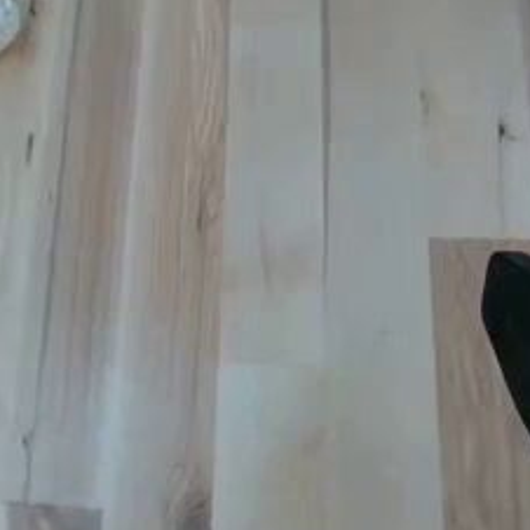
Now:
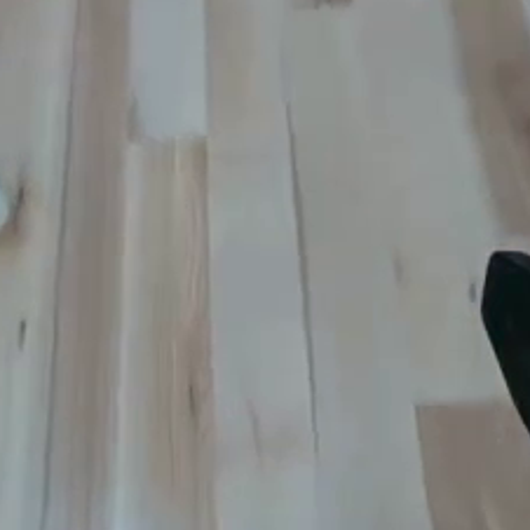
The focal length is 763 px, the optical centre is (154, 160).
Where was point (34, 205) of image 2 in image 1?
[46, 16]
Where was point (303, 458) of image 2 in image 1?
[310, 283]
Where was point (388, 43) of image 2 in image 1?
out of view
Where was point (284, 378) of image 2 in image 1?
[297, 206]
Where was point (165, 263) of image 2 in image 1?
[181, 85]
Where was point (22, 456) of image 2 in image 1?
[25, 267]
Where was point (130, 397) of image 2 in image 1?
[137, 216]
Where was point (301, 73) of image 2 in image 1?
out of view
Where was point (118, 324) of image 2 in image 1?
[129, 144]
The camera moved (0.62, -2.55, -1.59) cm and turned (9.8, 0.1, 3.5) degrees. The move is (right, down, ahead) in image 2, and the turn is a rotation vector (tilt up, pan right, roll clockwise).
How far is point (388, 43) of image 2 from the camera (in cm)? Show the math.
Match in image 1: out of view, so can't triangulate
Estimated depth: about 42.1 cm
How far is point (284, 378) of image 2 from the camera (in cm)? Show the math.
Match in image 1: (297, 206)
Lens distortion: small
With the camera's turn undone = (297, 206) rotated by (-9.8, -0.1, -3.5) degrees = (306, 330)
Shift in y = 330 - 378 = -48 px
Pixels from centre = 330 - 160 = 170 px
Depth = (focal length * move down - pixels from centre * move ahead) / shift = (763 * (-2.55) - 170 * (-1.59)) / (-48) = (-1945.65 - (-270.3)) / (-48) = -1675.35 / (-48) = 34.9 cm
